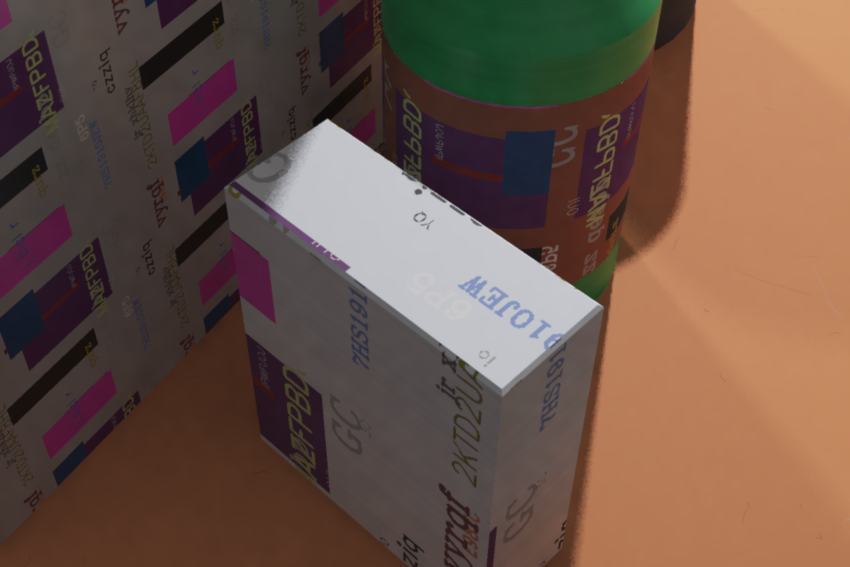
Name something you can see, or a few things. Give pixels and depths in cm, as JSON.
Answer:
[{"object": "box", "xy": [410, 356], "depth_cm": 23.2}]

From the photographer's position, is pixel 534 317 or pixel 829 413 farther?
pixel 829 413

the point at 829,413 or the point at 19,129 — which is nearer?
the point at 19,129

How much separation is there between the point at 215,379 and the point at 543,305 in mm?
121

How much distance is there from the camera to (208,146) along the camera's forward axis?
29.6 cm

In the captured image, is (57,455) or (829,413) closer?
(57,455)

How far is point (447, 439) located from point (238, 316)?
4.42 inches

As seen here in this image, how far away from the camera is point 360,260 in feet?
0.773

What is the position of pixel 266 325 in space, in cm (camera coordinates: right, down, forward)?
(-3.3, 0.9, 27.1)

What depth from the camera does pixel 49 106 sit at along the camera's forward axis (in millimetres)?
244

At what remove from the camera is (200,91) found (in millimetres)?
284

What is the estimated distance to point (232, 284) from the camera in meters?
0.333

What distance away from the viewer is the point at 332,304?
0.243 metres

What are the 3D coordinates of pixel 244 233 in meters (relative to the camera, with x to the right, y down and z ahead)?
(-0.035, -0.010, 0.253)

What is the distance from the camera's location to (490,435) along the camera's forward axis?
22.7 cm

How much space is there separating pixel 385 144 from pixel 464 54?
53 millimetres

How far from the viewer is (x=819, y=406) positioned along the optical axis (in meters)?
0.321

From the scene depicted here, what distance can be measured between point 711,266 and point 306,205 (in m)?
0.146
